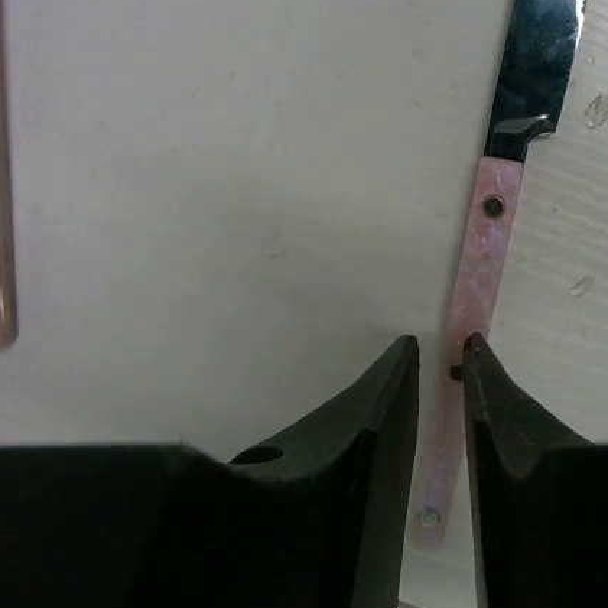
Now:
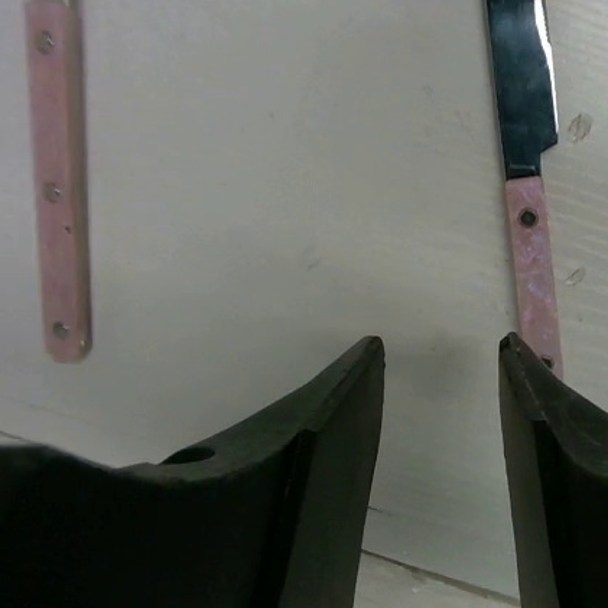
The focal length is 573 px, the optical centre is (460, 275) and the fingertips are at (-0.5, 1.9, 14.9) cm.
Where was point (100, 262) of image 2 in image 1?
[27, 234]
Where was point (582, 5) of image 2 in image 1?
out of view
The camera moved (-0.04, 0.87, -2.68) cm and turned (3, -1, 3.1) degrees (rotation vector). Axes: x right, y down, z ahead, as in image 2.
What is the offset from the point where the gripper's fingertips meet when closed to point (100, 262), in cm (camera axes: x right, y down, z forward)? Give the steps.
In image 1: (27, 234)
Lens distortion: small
With the camera's turn undone = (27, 234) rotated by (-3, 1, -3.1) degrees = (42, 287)
Parallax in x = 42 - 100 = -58 px
Pixels from centre = 42 - 460 = -418 px
Depth = (focal length * move right - pixels from centre * move ahead) / parallax = (573 * (-0.04) - (-418) * (-2.68)) / (-58) = (-22.92 - 1120.24) / (-58) = -1143.16 / (-58) = 19.7 cm
Right of the camera ≈ -12.6 cm
Down from the camera ≈ -0.5 cm
From the fingertips = (right, down, depth) - fingertips = (-12.6, -0.5, 19.7) - (-0.5, 1.9, 14.9) = (-12.1, -2.4, 4.8) cm
Between the fingers? no
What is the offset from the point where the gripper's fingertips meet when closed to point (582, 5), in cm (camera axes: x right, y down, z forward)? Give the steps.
In image 1: out of view, so can't triangulate
Depth by eye ≈ 17.0 cm
Right of the camera = (x - centre x) * depth / focal length = (582 - 460) * 17.0 / 573 = 3.6 cm
Down from the camera = (y - centre y) * depth / focal length = (5 - 275) * 17.0 / 573 = -8.0 cm
From the fingertips = (right, down, depth) - fingertips = (3.6, -8.0, 17.0) - (-0.5, 1.9, 14.9) = (4.1, -9.9, 2.1) cm
Between the fingers? no
